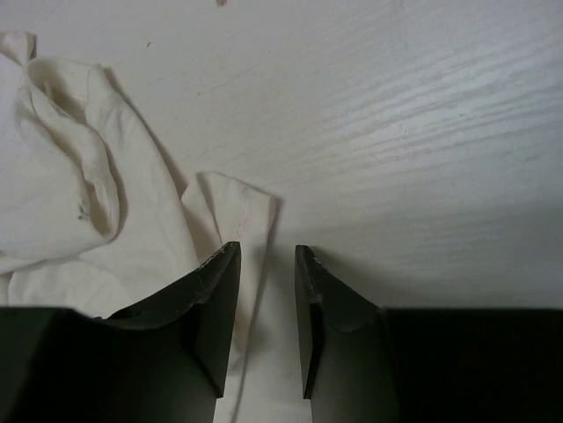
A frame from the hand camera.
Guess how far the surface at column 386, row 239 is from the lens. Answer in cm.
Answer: 13.3 centimeters
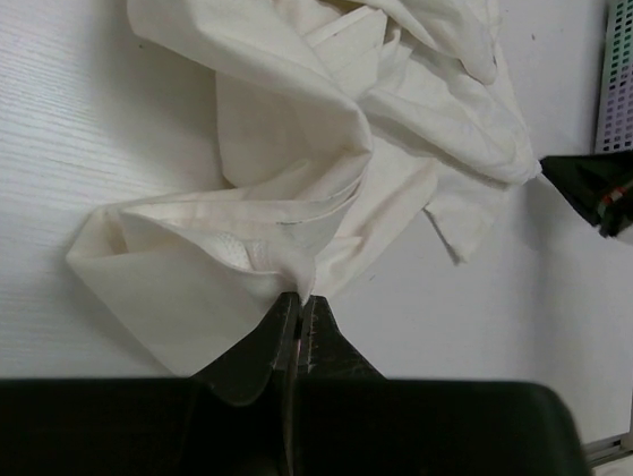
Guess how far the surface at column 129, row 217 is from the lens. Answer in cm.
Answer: 21.3 centimeters
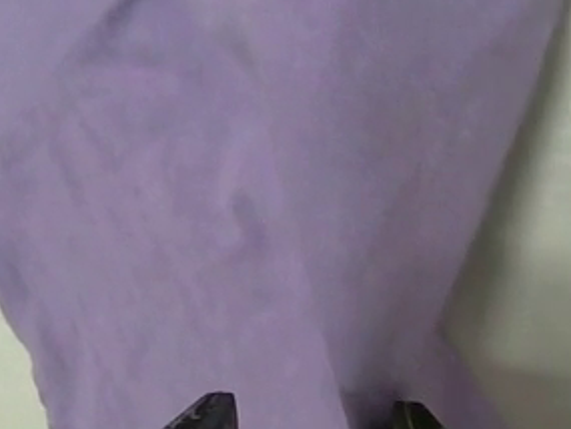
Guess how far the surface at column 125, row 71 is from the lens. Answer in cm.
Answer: 19.2 centimeters
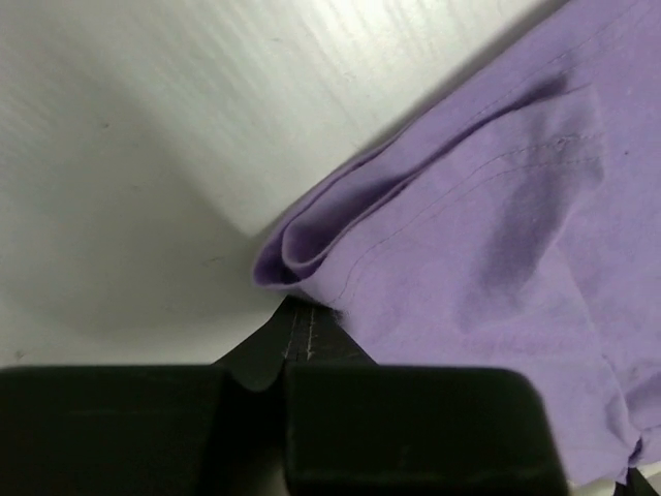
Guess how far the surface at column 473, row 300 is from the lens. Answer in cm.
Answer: 16.7 centimeters
